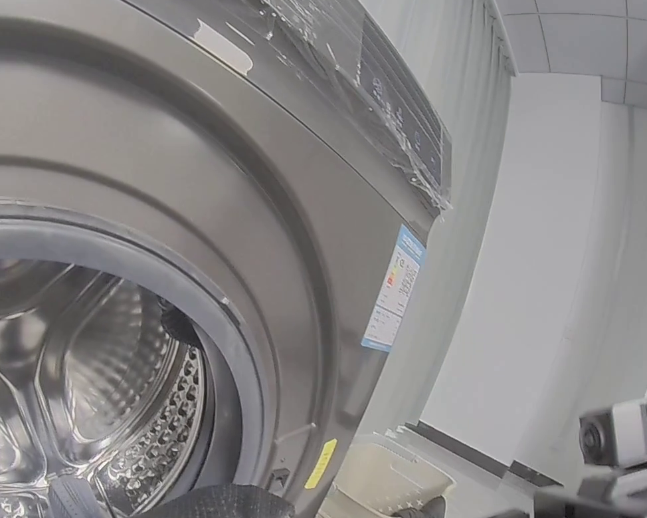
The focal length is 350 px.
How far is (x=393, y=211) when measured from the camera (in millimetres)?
293

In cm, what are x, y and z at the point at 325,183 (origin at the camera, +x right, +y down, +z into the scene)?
(0.2, -4.8, 22.3)

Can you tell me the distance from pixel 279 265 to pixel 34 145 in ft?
0.492

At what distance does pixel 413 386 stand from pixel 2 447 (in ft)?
6.845

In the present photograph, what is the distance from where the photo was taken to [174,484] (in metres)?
0.260

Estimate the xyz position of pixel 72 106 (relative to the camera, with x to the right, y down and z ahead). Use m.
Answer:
(-0.099, -0.069, 0.115)

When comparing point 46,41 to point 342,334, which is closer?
point 46,41

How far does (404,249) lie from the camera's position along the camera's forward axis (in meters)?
0.323

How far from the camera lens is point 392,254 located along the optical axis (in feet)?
1.006

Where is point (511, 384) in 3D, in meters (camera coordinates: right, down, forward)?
(1.252, 0.747, 2.070)

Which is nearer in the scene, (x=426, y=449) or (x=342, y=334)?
(x=342, y=334)

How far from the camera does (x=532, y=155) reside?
7.720 feet

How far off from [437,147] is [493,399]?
225.9cm

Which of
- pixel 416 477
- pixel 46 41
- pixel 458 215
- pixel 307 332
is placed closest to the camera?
pixel 46 41

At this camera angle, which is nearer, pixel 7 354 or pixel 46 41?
pixel 46 41

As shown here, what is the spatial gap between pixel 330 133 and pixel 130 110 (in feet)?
0.398

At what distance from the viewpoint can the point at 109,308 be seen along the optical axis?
40.6 cm

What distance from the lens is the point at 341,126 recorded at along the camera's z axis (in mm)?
224

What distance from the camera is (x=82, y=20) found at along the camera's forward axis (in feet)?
0.335

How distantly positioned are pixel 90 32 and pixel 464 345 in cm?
249.4

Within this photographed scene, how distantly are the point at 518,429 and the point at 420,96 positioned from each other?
2.375 m

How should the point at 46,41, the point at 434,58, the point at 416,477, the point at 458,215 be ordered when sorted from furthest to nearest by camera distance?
the point at 458,215 > the point at 434,58 > the point at 416,477 > the point at 46,41

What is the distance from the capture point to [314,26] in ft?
0.615
